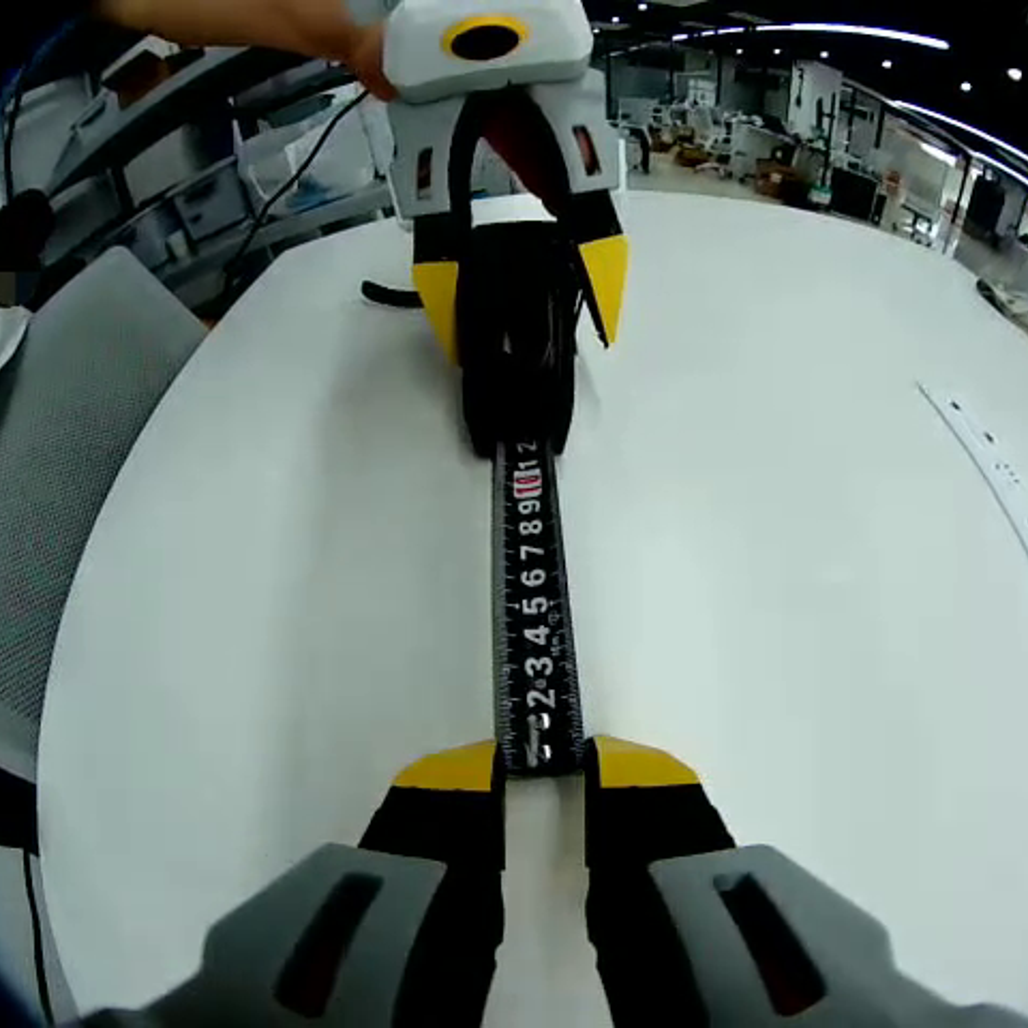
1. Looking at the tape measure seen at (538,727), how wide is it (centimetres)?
2.3
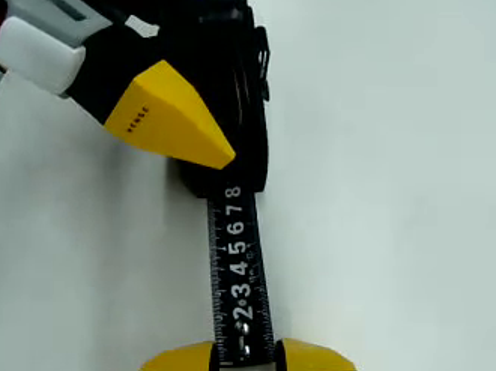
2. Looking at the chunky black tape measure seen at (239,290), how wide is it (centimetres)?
2.2
